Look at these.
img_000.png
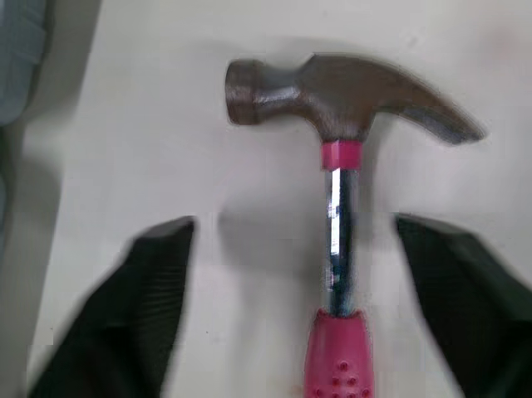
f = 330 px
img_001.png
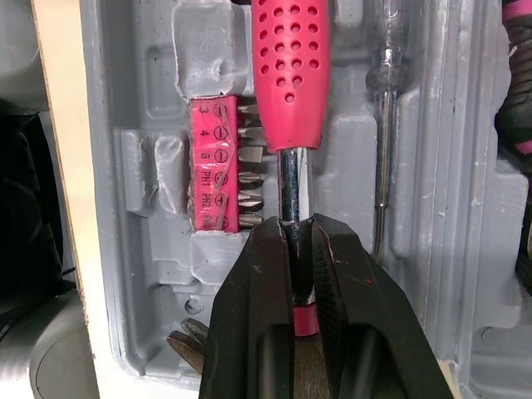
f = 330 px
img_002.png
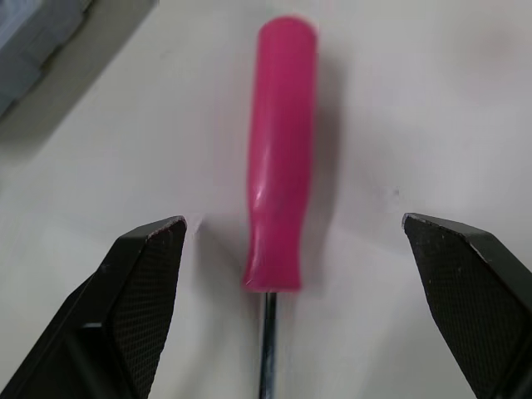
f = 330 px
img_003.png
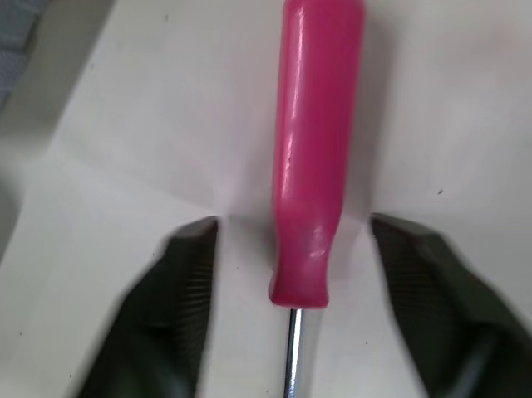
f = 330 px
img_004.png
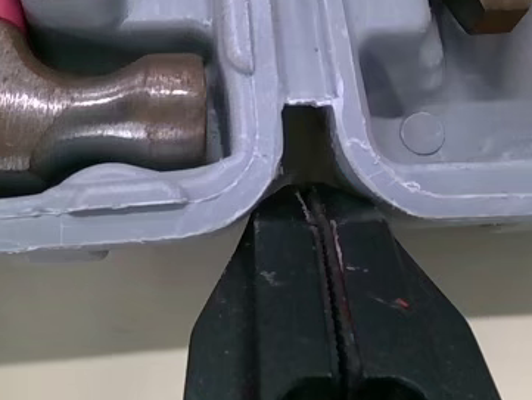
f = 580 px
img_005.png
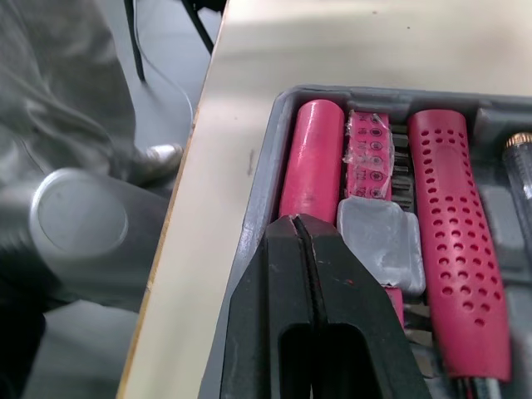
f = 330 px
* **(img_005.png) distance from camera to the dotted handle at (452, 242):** 10 cm
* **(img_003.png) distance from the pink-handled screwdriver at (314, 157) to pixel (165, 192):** 5 cm
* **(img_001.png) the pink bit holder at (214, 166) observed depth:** 11 cm
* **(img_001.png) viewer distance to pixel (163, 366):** 12 cm
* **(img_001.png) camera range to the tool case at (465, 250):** 10 cm
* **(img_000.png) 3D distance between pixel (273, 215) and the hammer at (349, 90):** 4 cm
